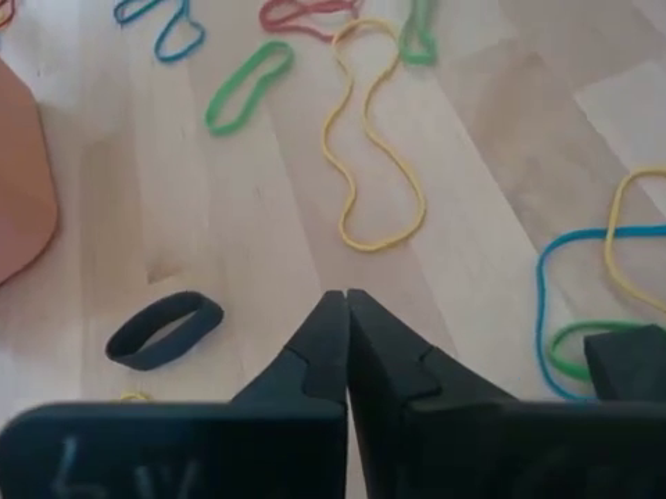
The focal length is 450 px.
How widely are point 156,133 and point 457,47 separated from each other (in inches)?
7.54

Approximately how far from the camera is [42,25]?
40.1 centimetres

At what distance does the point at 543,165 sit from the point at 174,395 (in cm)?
20.1

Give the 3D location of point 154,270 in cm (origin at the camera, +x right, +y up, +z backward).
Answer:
(-10.0, -1.2, -24.6)

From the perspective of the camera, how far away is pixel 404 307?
20.0 cm

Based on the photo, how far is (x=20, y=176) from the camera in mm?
269

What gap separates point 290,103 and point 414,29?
3.22 inches

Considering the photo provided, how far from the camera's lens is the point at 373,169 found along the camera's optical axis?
0.765ft

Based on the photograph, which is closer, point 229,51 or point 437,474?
point 437,474

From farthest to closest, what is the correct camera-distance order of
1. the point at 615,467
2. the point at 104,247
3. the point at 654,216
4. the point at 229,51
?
the point at 229,51 > the point at 104,247 > the point at 654,216 > the point at 615,467

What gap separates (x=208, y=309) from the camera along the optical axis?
0.703ft

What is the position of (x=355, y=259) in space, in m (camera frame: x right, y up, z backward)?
(0.010, -0.005, -0.216)

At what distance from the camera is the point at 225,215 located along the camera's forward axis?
0.248 meters

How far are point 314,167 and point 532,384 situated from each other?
0.475ft

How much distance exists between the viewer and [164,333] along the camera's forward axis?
0.226 meters

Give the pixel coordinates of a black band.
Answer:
(167,330)

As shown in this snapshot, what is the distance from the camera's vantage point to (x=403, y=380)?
0.226 feet

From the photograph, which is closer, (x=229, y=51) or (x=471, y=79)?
(x=471, y=79)
